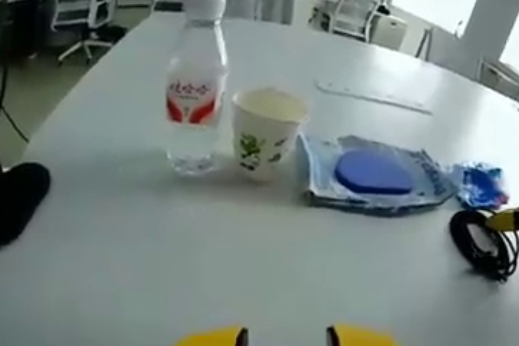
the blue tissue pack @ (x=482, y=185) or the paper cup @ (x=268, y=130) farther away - The blue tissue pack
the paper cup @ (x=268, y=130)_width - 0.060 metres
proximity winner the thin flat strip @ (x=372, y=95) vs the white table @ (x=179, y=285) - The white table
